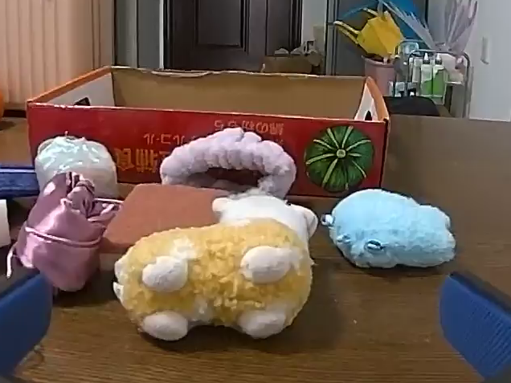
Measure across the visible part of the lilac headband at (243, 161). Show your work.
True span: about 9.6 cm
Endpoints: (171, 152), (296, 168)
Span in pixels = sqrt((296 - 171)^2 + (168 - 152)^2) = 126 px
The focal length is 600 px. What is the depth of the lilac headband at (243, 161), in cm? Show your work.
Depth = focal length * true span / span in pixels = 600 * 9.6 / 126 = 45.7 cm
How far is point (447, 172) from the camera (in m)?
0.589
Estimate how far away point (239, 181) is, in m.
0.467
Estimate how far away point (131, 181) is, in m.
0.531
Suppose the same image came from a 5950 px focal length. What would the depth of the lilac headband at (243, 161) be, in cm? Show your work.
Depth = focal length * true span / span in pixels = 5950 * 9.6 / 126 = 453.3 cm
